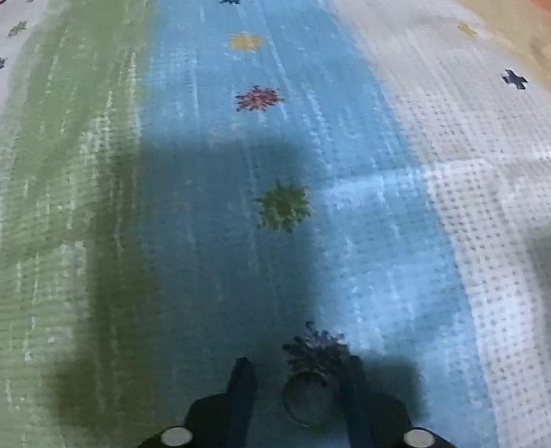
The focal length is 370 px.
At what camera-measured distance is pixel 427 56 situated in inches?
7.11

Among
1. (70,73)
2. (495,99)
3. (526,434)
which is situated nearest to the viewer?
(526,434)

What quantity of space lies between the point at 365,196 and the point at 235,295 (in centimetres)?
6.3

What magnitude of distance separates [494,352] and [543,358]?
0.025 metres

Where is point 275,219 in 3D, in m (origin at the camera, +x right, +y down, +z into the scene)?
(0.000, -0.002, 0.140)

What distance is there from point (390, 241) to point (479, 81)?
11.9 cm

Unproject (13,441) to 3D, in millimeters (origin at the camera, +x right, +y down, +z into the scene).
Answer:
(-107, 80, 98)

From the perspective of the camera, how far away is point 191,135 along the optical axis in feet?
0.526

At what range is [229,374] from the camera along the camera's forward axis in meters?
0.115

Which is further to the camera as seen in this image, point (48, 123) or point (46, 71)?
point (46, 71)

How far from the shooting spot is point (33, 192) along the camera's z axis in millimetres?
152

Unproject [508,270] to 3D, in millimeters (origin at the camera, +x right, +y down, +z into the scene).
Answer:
(92, 15, 124)

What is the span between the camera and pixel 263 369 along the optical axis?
0.116 meters

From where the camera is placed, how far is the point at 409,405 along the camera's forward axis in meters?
0.107

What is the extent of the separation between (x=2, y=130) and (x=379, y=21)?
0.237m

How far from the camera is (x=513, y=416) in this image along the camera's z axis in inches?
3.93

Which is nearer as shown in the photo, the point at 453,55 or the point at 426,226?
the point at 426,226

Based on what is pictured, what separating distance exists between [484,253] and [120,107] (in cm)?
18.2

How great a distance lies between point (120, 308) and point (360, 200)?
10.1 centimetres

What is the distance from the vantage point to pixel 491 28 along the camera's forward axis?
20.4 centimetres

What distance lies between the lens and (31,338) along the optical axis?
0.119 meters

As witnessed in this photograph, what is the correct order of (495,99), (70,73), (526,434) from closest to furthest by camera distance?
(526,434) < (495,99) < (70,73)

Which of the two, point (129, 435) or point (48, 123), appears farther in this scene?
point (48, 123)
